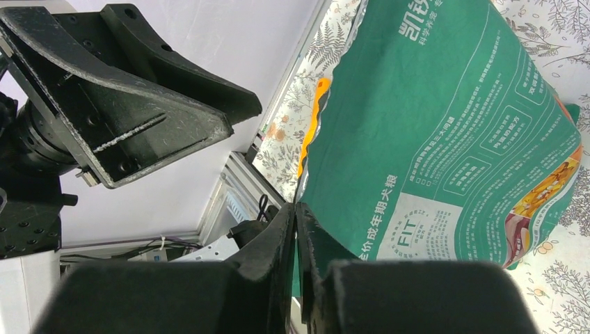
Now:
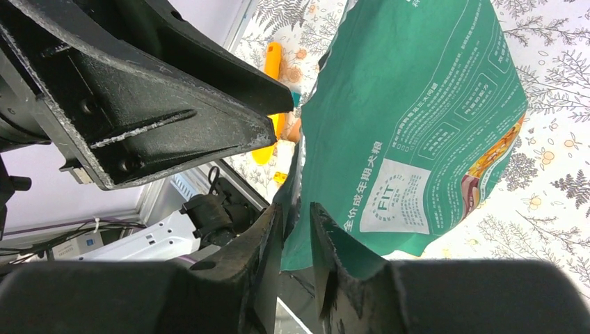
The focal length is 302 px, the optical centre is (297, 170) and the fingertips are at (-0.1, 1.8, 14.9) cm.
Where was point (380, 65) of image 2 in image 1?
[387, 101]
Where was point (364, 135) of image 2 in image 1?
[375, 168]
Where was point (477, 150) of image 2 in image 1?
[520, 186]
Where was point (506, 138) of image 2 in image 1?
[557, 174]
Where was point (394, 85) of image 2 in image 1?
[405, 120]
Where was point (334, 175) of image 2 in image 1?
[340, 206]
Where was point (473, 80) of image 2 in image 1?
[498, 113]
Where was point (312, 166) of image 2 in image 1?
[313, 198]
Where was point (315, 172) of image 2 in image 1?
[318, 203]
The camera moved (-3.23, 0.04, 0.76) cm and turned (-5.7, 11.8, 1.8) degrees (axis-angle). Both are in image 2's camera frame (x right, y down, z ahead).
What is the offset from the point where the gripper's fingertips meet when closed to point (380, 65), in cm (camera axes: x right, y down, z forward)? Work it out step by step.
In image 1: (387, 101)
Lens distortion: small
Corrected for the turn = (387, 101) rotated by (5.7, -11.8, -1.8) degrees = (321, 70)
Disparity in x = 321 - 380 = -59 px
Pixels from centre = 321 - 297 = 24 px
Depth = (focal length × move right - pixels from centre × move ahead) / disparity = (302 × (-3.23) - 24 × 0.76) / (-59) = (-975.46 - 18.24) / (-59) = -993.7 / (-59) = 16.8 cm
Right of the camera = (x - centre x) × depth / focal length = (380 - 297) × 16.8 / 302 = 4.6 cm
Down from the camera = (y - centre y) × depth / focal length = (65 - 170) × 16.8 / 302 = -5.8 cm
From the fingertips = (right, down, depth) - fingertips = (4.6, -5.8, 16.8) - (-0.1, 1.8, 14.9) = (4.7, -7.6, 1.9) cm
Between the fingers? no
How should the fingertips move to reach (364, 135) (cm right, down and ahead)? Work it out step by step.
In image 1: (375, 168)
Lens distortion: small
Corrected for the turn = (375, 168) rotated by (5.7, -11.8, -1.8) degrees = (311, 137)
Disparity in x = 311 - 364 = -53 px
Pixels from centre = 311 - 297 = 14 px
Depth = (focal length × move right - pixels from centre × move ahead) / disparity = (302 × (-3.23) - 14 × 0.76) / (-53) = (-975.46 - 10.64) / (-53) = -986.1 / (-53) = 18.6 cm
Right of the camera = (x - centre x) × depth / focal length = (364 - 297) × 18.6 / 302 = 4.1 cm
Down from the camera = (y - centre y) × depth / focal length = (135 - 170) × 18.6 / 302 = -2.2 cm
From the fingertips = (right, down, depth) - fingertips = (4.1, -2.2, 18.6) - (-0.1, 1.8, 14.9) = (4.2, -4.0, 3.7) cm
Between the fingers? no
